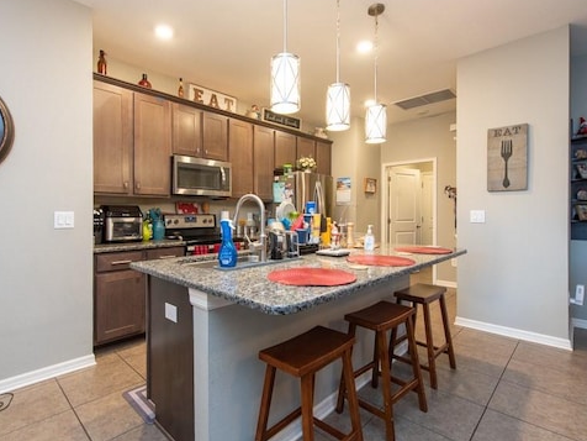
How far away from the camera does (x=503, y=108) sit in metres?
3.13

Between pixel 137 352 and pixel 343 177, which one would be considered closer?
pixel 137 352

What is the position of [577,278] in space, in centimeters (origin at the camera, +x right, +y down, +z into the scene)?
(280, 57, 345)

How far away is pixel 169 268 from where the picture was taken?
1558mm

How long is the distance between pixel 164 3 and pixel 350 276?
2.36 metres

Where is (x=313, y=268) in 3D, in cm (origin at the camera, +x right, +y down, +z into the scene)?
(9, 24, 162)

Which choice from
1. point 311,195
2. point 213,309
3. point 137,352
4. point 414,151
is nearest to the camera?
point 213,309

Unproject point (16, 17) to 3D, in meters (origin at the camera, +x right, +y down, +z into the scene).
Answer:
(-1.81, -1.32, 1.97)

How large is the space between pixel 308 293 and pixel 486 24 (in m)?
2.89

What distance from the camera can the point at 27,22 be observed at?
6.62ft

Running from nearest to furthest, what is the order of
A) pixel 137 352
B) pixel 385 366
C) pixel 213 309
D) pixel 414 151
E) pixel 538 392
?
pixel 213 309 < pixel 385 366 < pixel 538 392 < pixel 137 352 < pixel 414 151

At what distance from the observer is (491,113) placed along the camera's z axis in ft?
10.5

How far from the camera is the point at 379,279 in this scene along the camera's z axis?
1.45 meters

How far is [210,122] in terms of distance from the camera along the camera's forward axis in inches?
143

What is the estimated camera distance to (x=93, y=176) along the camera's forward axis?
2.49 meters

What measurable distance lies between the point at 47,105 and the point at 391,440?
290 centimetres

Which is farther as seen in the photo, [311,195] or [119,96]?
[311,195]

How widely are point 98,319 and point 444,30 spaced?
3.73 m

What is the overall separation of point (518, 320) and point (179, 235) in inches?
134

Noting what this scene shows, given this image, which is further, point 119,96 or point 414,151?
point 414,151

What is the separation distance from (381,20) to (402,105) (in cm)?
220

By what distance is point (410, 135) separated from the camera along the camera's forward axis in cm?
546

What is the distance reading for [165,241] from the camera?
3.10 meters
